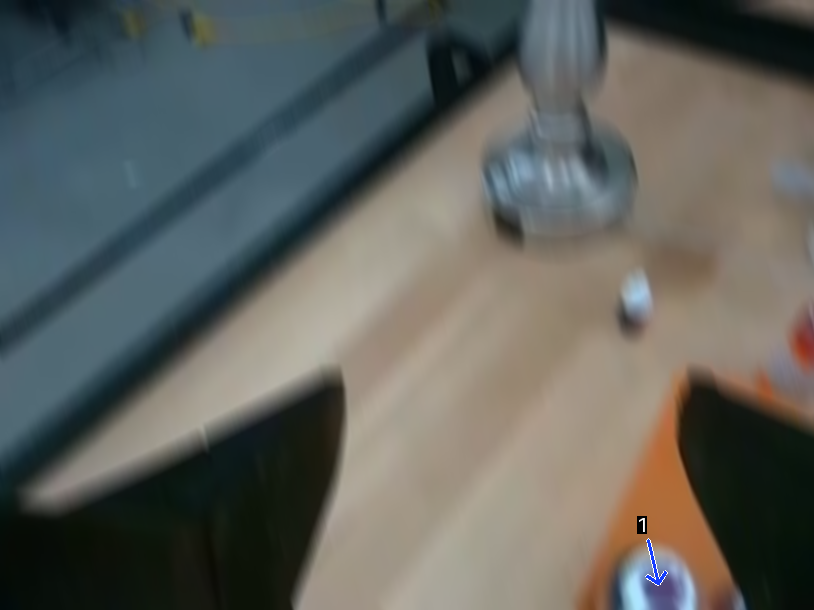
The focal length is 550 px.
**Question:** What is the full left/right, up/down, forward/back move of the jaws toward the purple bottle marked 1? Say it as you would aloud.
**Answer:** Eight centimetres to the right, thirteen centimetres down, eight centimetres forward.

